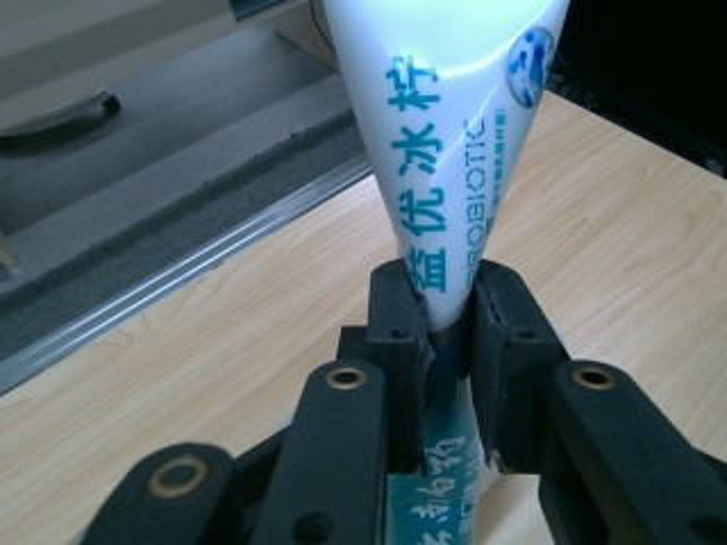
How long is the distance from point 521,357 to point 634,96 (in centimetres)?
146.2

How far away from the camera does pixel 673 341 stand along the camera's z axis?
350 mm

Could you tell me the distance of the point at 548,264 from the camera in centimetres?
40.5

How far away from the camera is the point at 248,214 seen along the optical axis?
138.2 centimetres

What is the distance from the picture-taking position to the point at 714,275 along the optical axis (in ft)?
1.247

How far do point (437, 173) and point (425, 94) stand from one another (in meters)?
0.012

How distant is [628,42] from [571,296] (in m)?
1.120

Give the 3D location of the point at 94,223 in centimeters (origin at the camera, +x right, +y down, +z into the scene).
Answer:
(-74.6, -13.6, 140.7)

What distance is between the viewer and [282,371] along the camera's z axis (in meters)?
0.375

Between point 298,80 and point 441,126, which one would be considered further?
point 298,80

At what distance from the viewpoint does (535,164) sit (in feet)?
1.577

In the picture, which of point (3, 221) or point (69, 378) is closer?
point (69, 378)

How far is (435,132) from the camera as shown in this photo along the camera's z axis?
0.232 feet

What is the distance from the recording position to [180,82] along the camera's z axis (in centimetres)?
181.8

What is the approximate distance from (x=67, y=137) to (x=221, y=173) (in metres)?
0.616

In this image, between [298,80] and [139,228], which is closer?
[139,228]

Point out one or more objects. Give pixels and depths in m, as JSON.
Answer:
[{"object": "tube", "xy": [444, 171], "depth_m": 0.074}]

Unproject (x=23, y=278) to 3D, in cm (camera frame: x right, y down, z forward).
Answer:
(-86.6, 1.4, 130.2)
